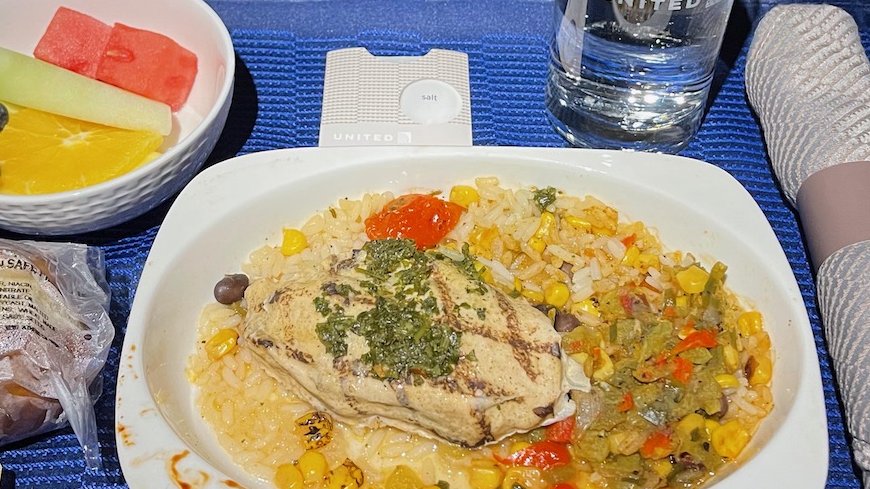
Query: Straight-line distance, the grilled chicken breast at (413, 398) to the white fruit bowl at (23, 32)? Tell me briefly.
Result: I'd say 21.9 cm.
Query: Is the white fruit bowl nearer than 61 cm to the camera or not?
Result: yes
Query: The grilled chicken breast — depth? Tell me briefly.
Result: Estimated at 36.8 cm.
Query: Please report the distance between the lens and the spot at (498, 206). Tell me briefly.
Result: Roughly 42.2 cm from the viewpoint.
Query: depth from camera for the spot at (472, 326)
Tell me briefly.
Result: The depth is 37.8 cm.
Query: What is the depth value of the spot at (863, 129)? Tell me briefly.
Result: Its depth is about 42.8 cm.
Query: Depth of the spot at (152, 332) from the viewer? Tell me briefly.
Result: Looks like 39.0 cm.
